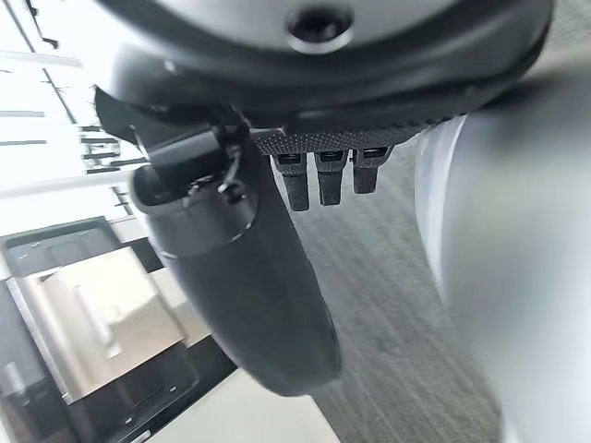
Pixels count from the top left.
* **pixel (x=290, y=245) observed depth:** 8.0 cm.
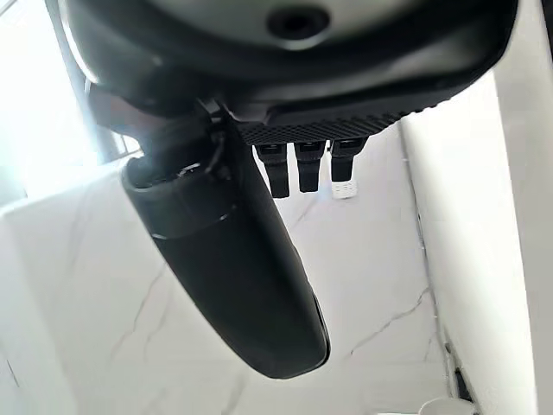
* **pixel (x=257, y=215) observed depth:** 7.2 cm.
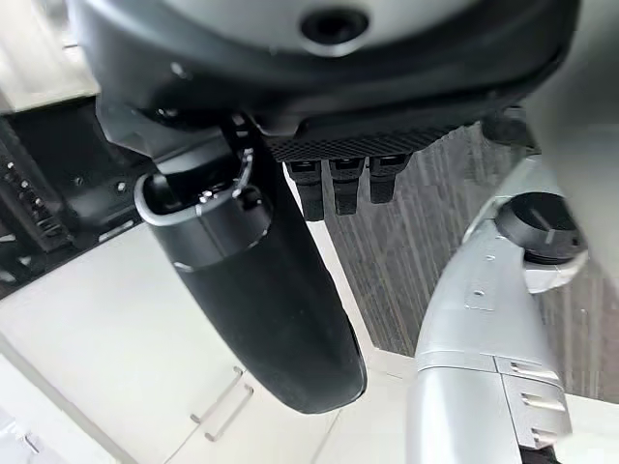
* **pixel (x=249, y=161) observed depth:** 6.5 cm.
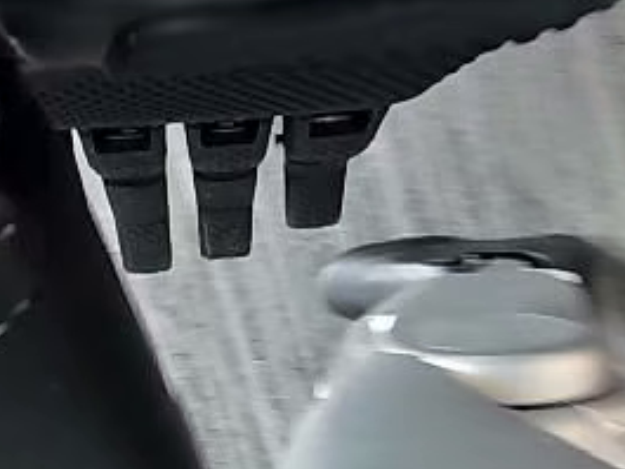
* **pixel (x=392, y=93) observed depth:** 8.3 cm.
